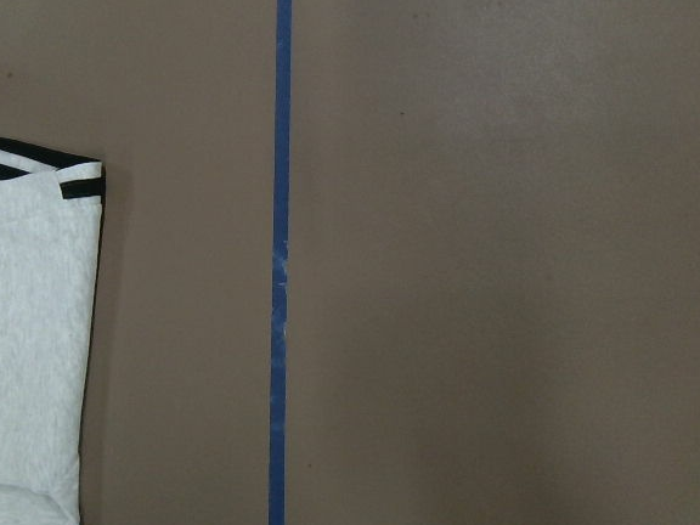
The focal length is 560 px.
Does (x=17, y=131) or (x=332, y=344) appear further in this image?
(x=17, y=131)

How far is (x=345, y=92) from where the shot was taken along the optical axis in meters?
0.347

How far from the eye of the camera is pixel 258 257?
35.2 cm

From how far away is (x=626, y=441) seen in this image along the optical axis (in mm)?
293

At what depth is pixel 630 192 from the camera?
0.993 feet

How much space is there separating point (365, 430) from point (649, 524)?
0.154 metres

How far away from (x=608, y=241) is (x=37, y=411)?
36.6 cm

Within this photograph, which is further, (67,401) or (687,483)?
(67,401)

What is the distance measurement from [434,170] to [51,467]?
1.004 ft

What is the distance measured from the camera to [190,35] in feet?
1.241

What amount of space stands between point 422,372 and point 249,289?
0.118 m

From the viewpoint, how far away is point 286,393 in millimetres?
340

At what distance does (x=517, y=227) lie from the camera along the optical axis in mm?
315

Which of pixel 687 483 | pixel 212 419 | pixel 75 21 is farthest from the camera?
pixel 75 21

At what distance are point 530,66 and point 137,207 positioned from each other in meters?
0.262

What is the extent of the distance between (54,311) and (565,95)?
34.7cm

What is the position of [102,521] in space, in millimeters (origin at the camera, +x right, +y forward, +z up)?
(-162, 363, -170)

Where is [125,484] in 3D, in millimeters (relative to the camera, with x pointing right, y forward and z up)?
(-146, 361, -144)

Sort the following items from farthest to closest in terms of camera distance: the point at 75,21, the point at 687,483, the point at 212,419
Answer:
1. the point at 75,21
2. the point at 212,419
3. the point at 687,483

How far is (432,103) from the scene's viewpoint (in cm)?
33.3

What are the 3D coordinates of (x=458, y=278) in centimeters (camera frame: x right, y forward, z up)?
(6.2, 32.1, -0.9)

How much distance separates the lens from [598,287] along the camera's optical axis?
30.3 centimetres

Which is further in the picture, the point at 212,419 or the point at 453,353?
the point at 212,419
